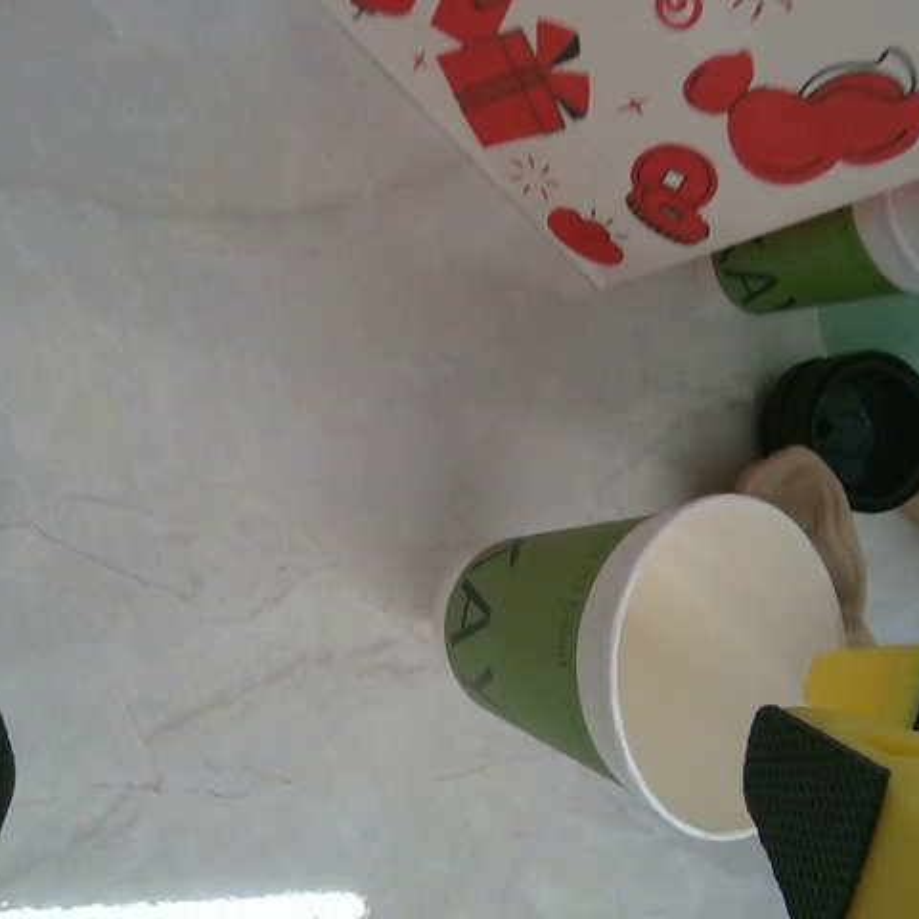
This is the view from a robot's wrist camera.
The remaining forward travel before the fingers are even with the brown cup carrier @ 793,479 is 29.0 cm.
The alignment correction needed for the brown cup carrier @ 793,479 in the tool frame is 22.8 cm to the right and 11.3 cm down.
